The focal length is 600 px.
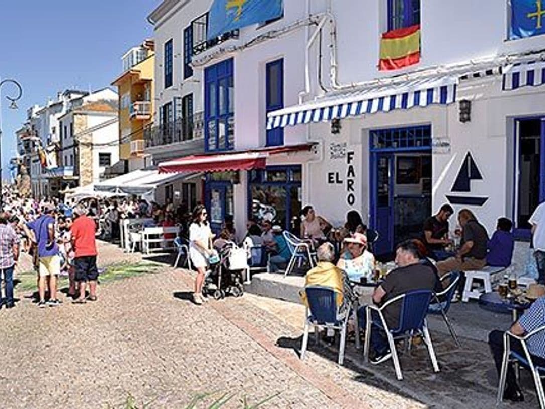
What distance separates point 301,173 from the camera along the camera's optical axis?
51.0ft

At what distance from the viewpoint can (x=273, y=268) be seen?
41.9ft

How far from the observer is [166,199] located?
30.2 m

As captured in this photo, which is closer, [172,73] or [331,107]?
[331,107]

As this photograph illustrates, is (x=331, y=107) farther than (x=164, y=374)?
Yes

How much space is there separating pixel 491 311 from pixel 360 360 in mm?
2293

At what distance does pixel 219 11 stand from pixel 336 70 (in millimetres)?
6286

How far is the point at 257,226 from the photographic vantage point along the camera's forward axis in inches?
572

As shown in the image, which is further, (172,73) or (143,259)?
(172,73)

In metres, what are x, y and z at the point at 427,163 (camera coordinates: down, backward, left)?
(-0.92, -13.45, -3.47)

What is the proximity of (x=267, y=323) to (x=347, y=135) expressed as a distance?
5446 mm

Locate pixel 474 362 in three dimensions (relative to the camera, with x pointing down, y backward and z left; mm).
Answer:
(1879, -7137, -2402)

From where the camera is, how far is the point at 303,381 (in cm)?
676

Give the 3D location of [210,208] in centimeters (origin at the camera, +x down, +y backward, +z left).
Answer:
(13, -2068, 214)

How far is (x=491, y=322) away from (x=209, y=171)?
954 centimetres

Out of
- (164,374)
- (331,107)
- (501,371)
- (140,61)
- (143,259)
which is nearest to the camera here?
(501,371)

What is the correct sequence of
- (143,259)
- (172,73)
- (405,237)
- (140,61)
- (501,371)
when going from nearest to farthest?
(501,371) < (405,237) < (143,259) < (172,73) < (140,61)

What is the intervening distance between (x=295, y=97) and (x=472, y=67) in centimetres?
607

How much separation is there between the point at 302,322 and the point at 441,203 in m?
3.65

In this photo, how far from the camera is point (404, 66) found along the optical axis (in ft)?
39.0

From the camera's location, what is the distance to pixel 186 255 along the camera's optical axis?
17.4 meters

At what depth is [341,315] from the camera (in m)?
7.41

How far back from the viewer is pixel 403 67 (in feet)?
39.1
